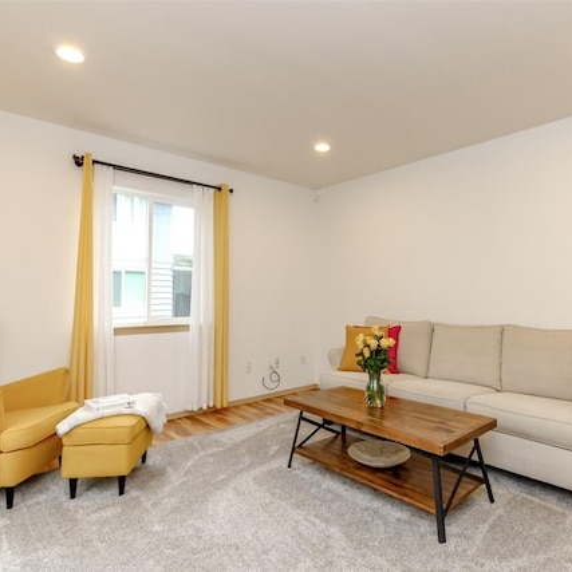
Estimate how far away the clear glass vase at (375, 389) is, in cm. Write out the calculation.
Edge pixels: (376, 371), (376, 408)
Physical size ≈ 24.4 cm
Apparent size = 408 - 371 = 37 px
Focal length ≈ 390 px
Depth = focal length * physical size / apparent size = 390 * 24.4 / 37 = 257.2 cm
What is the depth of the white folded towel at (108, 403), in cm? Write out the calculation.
Edge pixels: (83, 403), (133, 400)
Physical size ≈ 31.5 cm
Apparent size = sqrt((133 - 83)^2 + (403 - 400)^2) = 50 px
Depth = focal length * physical size / apparent size = 390 * 31.5 / 50 = 245.7 cm
